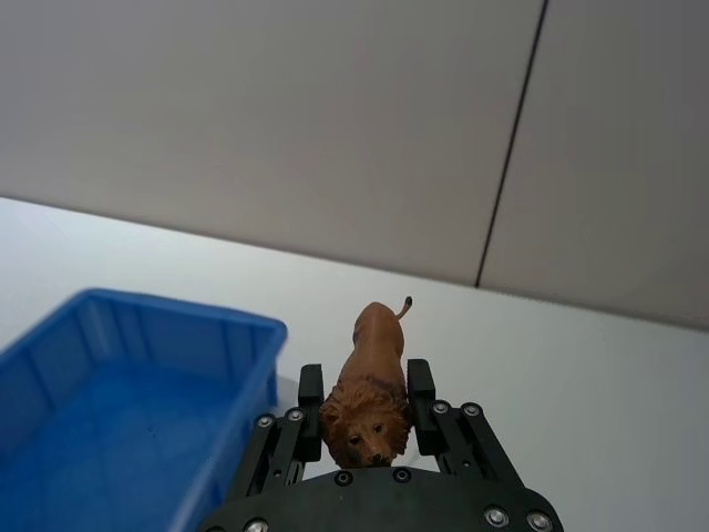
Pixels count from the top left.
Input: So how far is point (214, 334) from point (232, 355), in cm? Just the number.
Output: 2.3
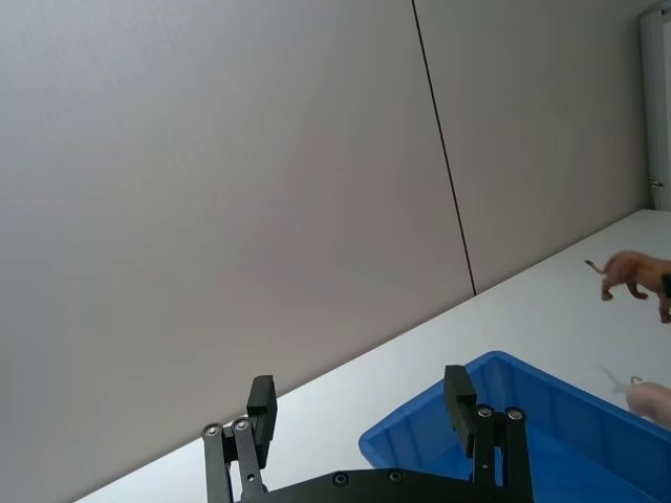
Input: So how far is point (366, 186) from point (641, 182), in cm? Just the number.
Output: 58.2
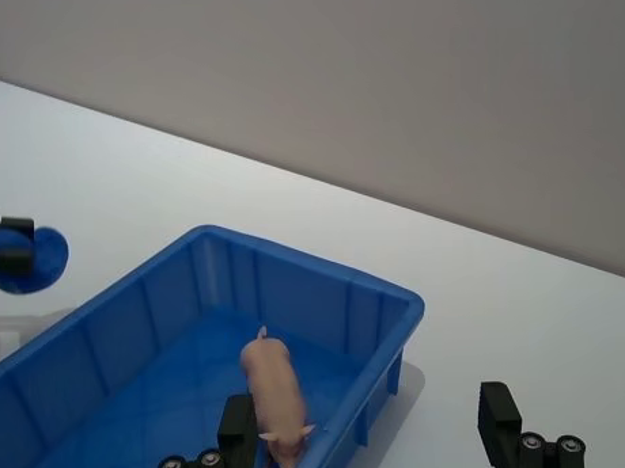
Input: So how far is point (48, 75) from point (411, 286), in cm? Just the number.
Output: 65.4
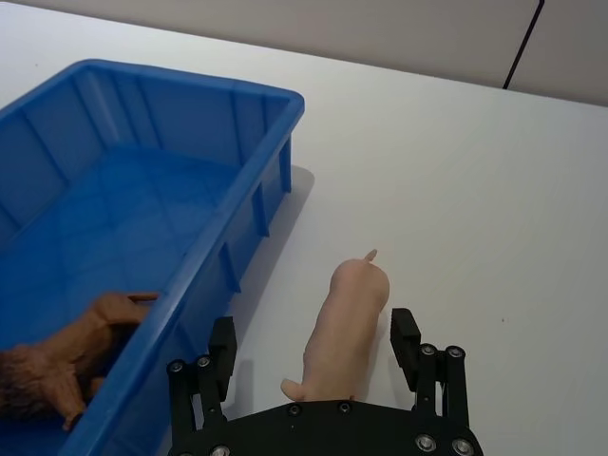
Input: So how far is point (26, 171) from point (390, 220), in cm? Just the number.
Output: 24.8
